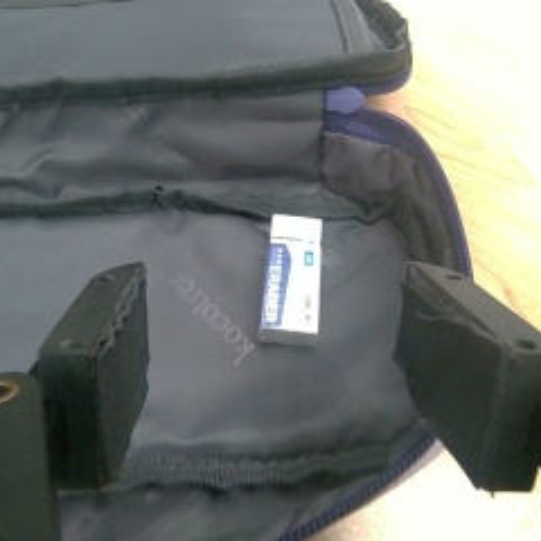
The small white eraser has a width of 16 millimetres.
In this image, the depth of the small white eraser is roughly 154 millimetres.
